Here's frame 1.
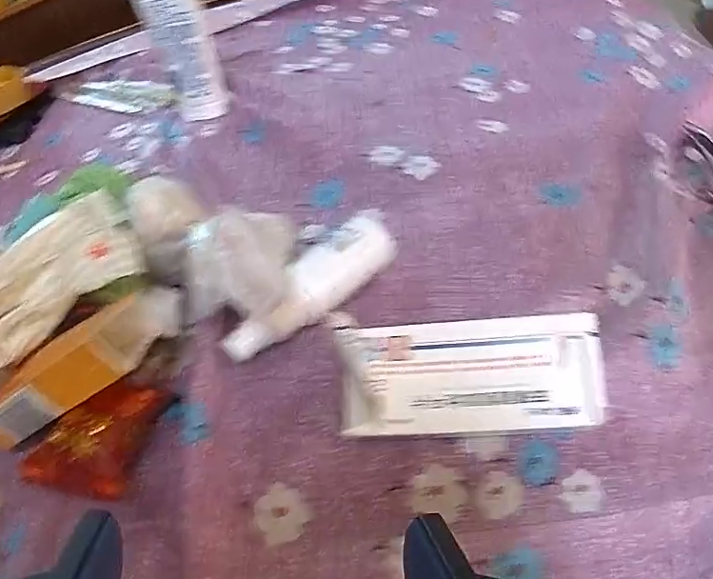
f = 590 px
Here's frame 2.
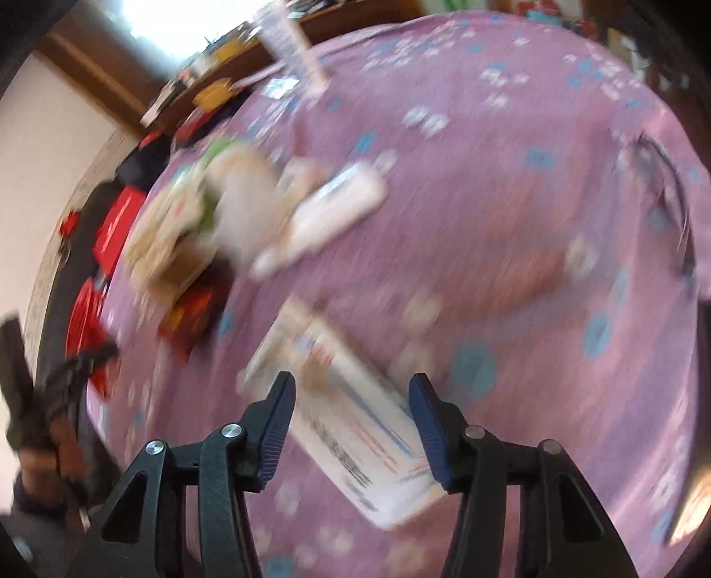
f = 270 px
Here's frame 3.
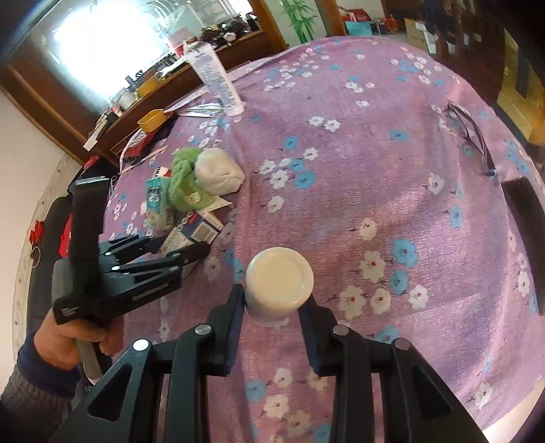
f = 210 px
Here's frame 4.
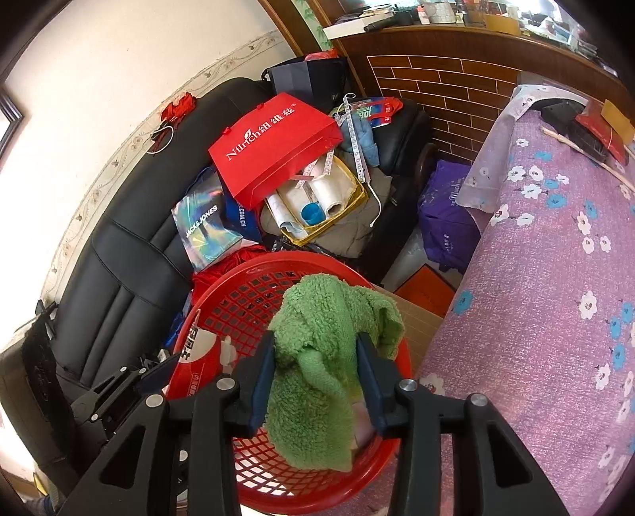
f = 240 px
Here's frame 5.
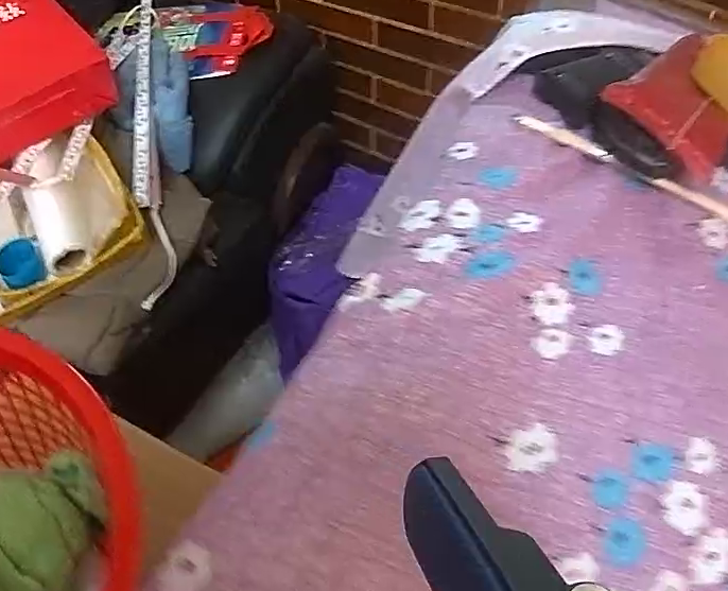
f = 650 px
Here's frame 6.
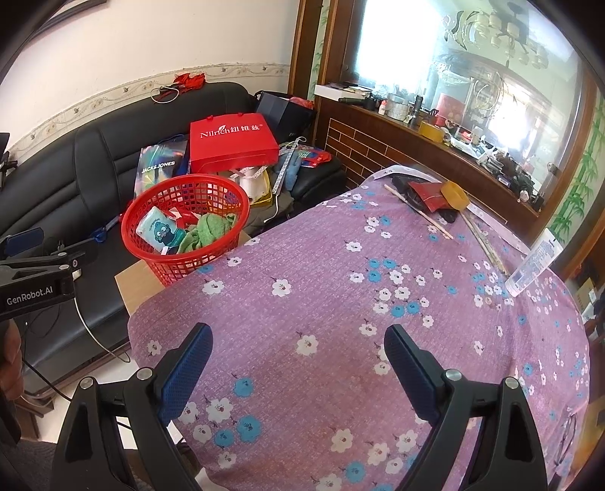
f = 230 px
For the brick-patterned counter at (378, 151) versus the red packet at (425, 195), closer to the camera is the red packet.
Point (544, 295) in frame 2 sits 11.5 cm from the camera.
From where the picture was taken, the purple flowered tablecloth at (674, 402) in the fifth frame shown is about 29.4 cm away.
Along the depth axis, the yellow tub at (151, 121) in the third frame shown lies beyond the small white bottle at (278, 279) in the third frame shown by 30.8 cm.
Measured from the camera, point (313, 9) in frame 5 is 99.0 cm away.
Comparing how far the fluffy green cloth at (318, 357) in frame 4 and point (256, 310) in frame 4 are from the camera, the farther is point (256, 310) in frame 4.
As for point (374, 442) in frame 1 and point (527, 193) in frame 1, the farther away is point (527, 193) in frame 1.
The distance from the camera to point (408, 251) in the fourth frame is 96.7 cm.
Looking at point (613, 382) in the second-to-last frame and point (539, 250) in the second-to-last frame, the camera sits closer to point (613, 382) in the second-to-last frame.
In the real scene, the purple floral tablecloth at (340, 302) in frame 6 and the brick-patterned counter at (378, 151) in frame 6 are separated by 88.2 cm, point to point.
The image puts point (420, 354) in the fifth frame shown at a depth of 30.1 cm.
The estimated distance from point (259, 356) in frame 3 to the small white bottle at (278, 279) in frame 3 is 10.2 cm.
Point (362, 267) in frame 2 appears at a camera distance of 16.4 cm.
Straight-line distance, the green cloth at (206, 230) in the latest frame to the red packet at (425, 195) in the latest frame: 42.8 cm.
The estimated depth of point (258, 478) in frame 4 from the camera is 14.8 cm.
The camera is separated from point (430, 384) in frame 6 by 6.4 cm.
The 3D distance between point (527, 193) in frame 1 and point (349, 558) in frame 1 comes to 24.0 cm.
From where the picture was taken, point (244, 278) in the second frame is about 18.3 cm away.
